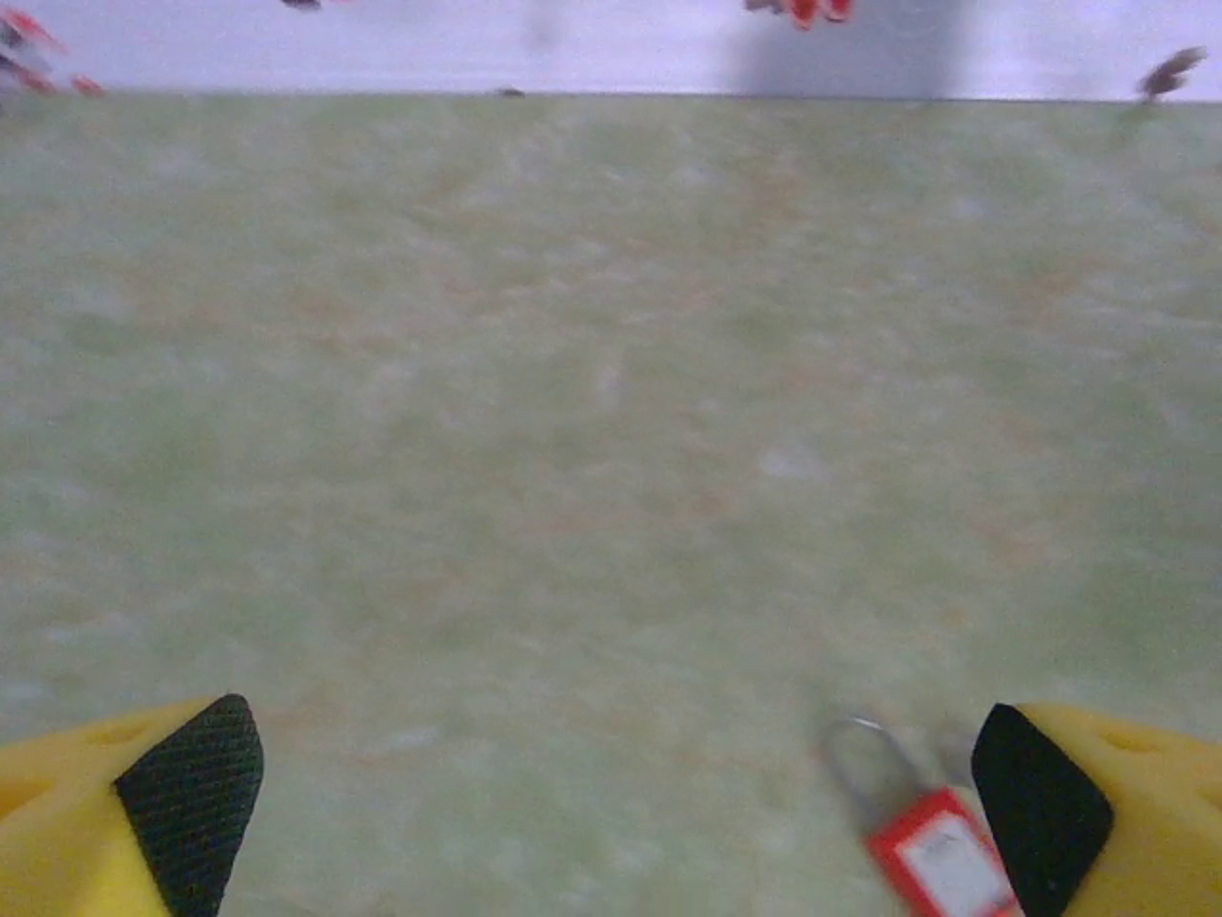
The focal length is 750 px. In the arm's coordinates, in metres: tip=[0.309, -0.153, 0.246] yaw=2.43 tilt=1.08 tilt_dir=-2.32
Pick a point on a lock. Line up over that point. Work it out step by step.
Lock: at (936, 854)
Going straight down, the gripper lands at: (572, 855)
Error right in the picture ~ 0.136 m
Error up in the picture ~ 0.003 m
Picture right, in the arm's axes = (cos(yaw), sin(yaw)) = (cos(2.43), sin(2.43)) = (-0.757, 0.653)
Picture up, in the arm's axes = (-sin(yaw), cos(yaw)) = (-0.653, -0.757)
Move = error right * picture right + error up * picture up = 0.136 * (-0.757, 0.653) + 0.003 * (-0.653, -0.757) = (-0.105, 0.087) m
New position = tip + move = (0.309, -0.153) + (-0.105, 0.087) = (0.204, -0.066) m
Length of the move = sqrt((-0.105)**2 + 0.087**2) = 0.136 m
Lined up to begin with (within 0.02 m)? 0.136 >= 0.02, so no
